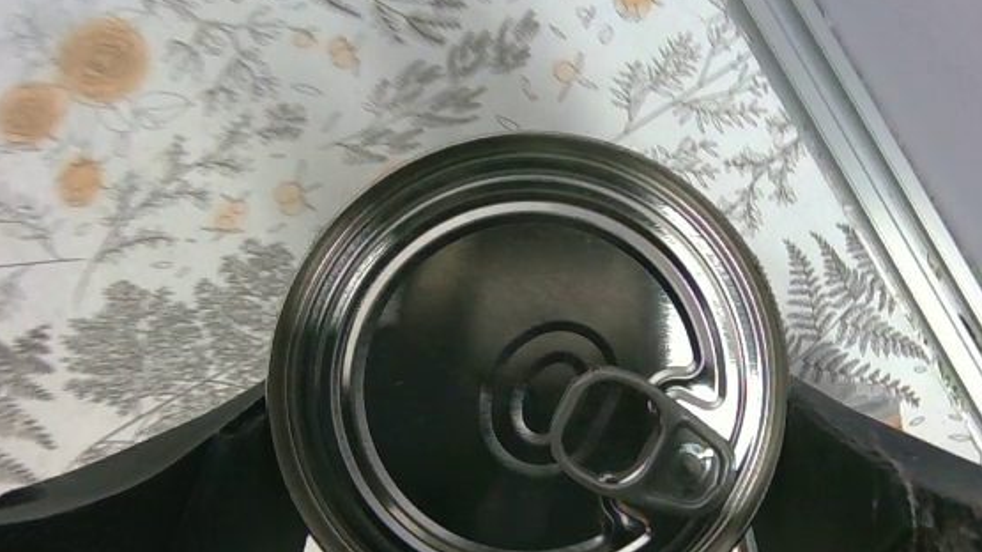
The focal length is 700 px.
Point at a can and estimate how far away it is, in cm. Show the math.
Position in the image: (528, 368)
Edge pixels: (268, 391), (786, 391)
Size in the image = 786 - 268 = 518 px
Physical size ≈ 8.5 cm
Distance = focal length · physical size / size in the image = 700 · 8.5 / 518 = 11.5 cm
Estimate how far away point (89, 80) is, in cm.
30.6
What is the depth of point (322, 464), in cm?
11.4
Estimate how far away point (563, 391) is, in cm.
12.1
